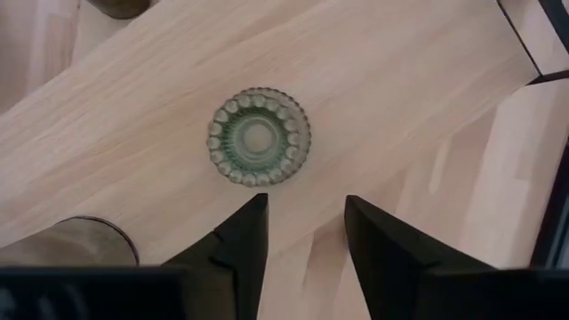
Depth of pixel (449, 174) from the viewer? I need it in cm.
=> It's roughly 36.7 centimetres from the lens.
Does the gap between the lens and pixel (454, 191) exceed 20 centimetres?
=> Yes.
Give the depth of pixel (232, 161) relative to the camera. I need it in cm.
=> The depth is 19.7 centimetres.
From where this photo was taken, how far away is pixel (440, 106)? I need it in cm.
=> Looks like 21.1 centimetres.
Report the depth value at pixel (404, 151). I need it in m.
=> That's 0.212 metres.
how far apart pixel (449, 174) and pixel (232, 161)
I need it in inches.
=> It comes to 11.8 inches.
